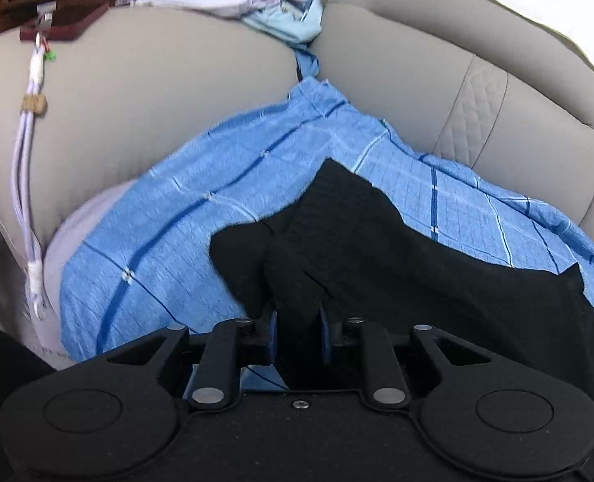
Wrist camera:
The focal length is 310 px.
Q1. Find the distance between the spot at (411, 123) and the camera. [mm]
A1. 510

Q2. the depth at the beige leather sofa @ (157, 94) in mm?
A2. 291

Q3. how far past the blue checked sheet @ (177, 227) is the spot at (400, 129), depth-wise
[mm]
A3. 300

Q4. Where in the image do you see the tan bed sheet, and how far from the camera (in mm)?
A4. not in view

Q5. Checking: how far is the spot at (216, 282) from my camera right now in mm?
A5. 199

